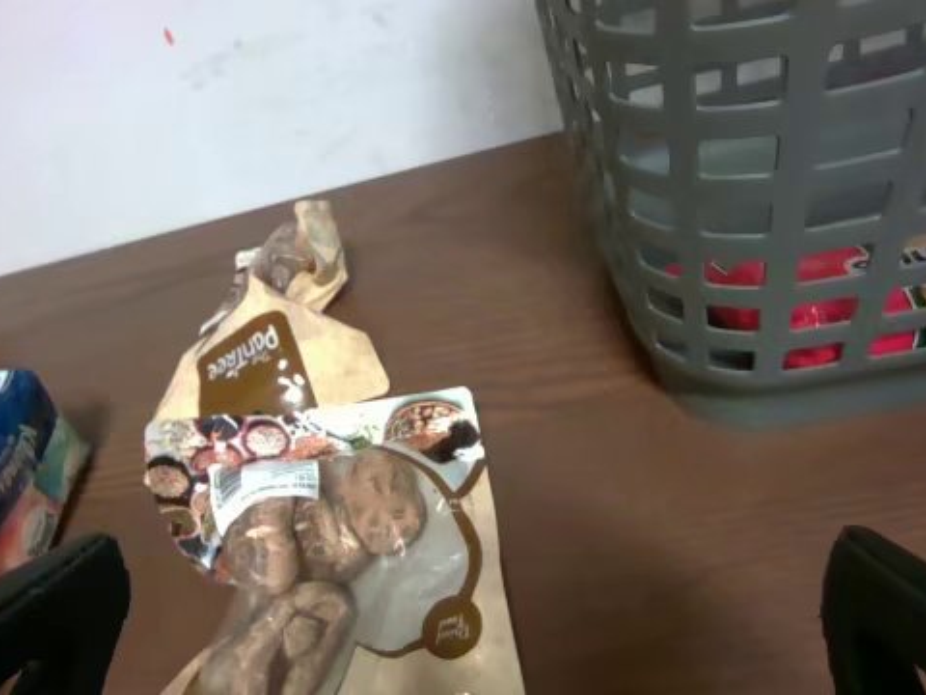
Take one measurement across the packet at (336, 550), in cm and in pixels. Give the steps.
Real size: about 12.7 cm
Opposite edges: (196, 561), (496, 539)
Apparent size = sqrt((496 - 196)^2 + (561 - 539)^2) = 301 px
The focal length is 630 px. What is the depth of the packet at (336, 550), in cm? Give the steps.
Depth = focal length * real size / apparent size = 630 * 12.7 / 301 = 26.6 cm
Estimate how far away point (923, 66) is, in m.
0.160
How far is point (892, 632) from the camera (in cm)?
7.5
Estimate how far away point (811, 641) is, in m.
0.215
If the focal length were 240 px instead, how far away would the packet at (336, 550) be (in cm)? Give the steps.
Depth = focal length * real size / apparent size = 240 * 12.7 / 301 = 10.1 cm
